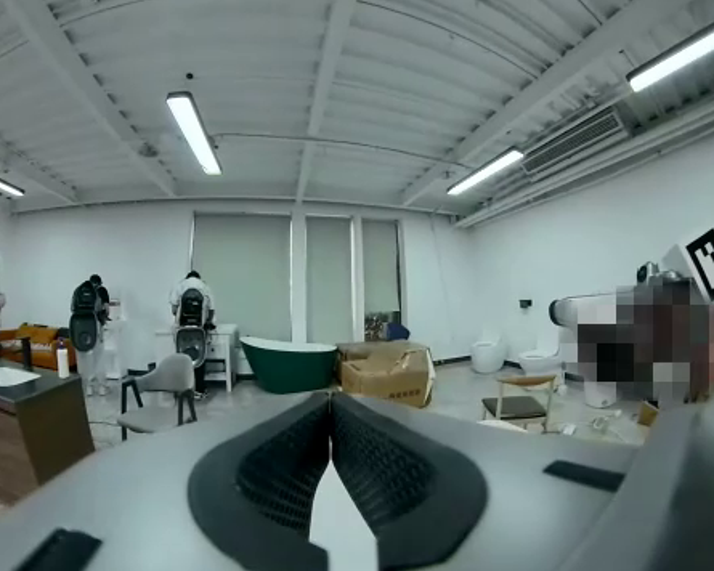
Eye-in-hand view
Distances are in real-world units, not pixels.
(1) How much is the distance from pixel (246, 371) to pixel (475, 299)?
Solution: About 421.6 cm.
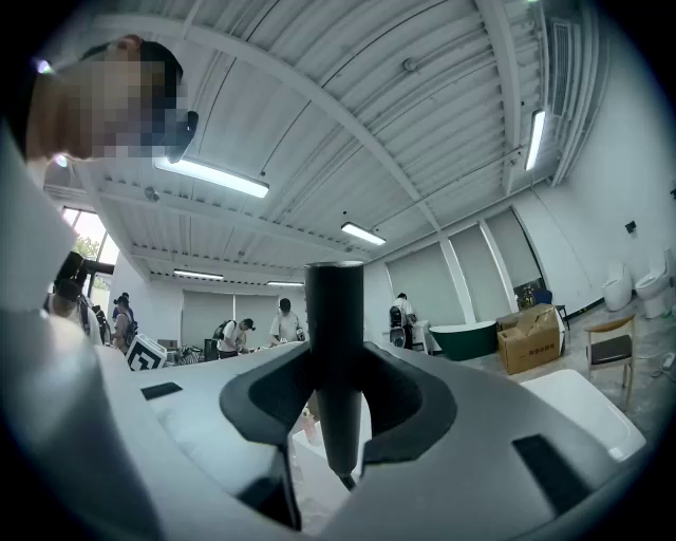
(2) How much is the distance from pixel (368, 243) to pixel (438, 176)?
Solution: About 214.9 cm.
